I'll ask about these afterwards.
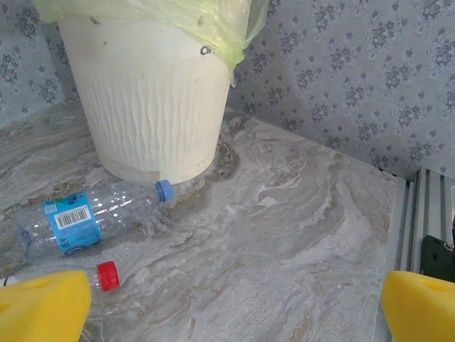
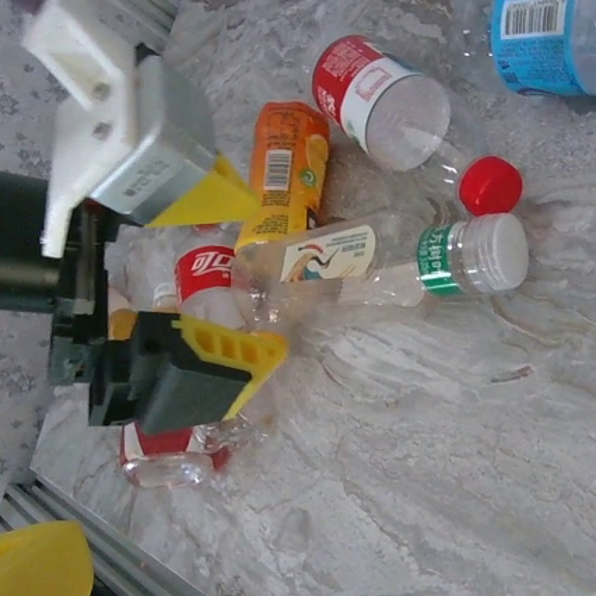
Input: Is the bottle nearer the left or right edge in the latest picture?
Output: right
